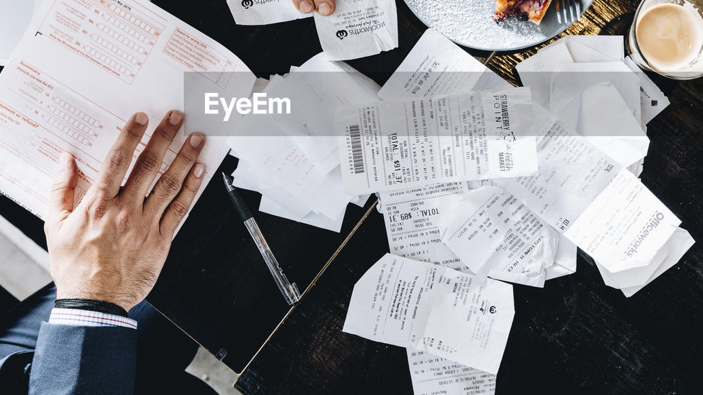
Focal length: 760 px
What's the biggest dimension of the pen? Reply in plain English.
Answer:
Lengthwise, the pen comes in at around 14.7 cm.
